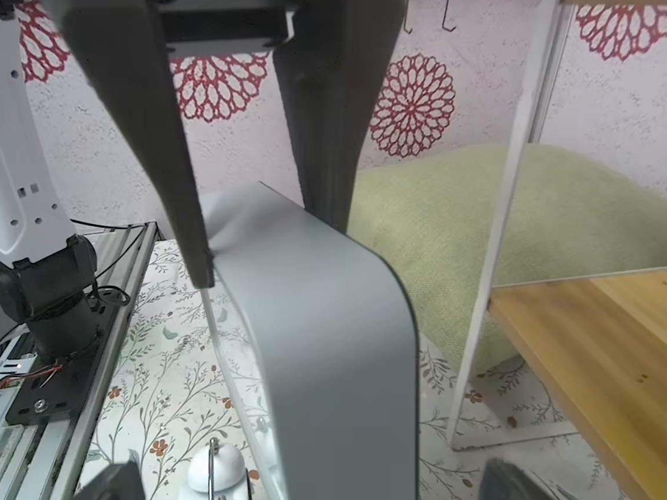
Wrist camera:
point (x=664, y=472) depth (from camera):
17.7 centimeters
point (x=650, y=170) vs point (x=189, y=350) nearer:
Point (x=189, y=350)
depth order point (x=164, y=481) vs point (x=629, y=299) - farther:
Point (x=164, y=481)
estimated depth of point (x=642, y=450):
18.5 centimeters
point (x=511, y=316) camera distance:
26.3 centimeters
